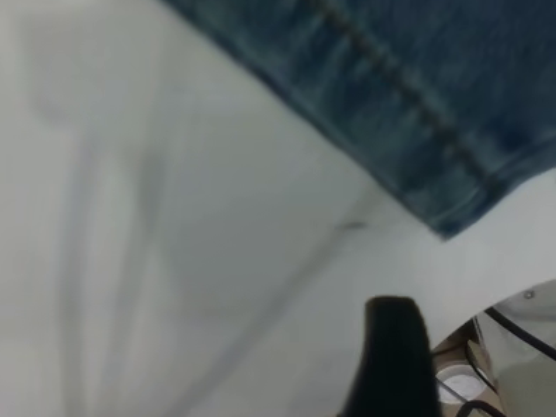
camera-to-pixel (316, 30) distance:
0.160 m
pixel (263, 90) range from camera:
0.172 m
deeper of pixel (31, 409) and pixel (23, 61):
Pixel (31, 409)
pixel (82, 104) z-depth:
0.172 m
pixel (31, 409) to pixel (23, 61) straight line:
0.104 m
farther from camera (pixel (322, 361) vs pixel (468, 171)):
Pixel (322, 361)
